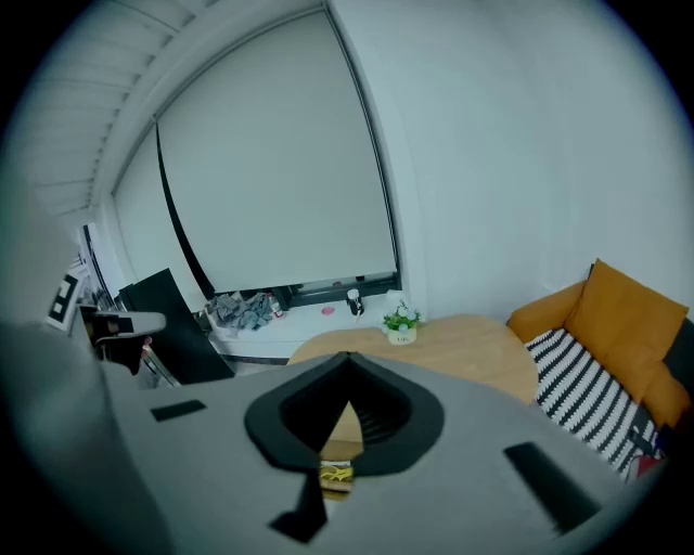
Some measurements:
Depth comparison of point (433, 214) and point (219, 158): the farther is point (219, 158).
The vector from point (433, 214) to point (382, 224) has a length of 27 centimetres.
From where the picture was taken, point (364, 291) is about 120 centimetres away.
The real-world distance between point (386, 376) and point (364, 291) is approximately 114 centimetres.
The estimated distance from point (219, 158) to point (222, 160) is 4 centimetres.
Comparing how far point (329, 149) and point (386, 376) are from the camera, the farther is point (329, 149).
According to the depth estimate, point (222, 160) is 82 centimetres from the camera.
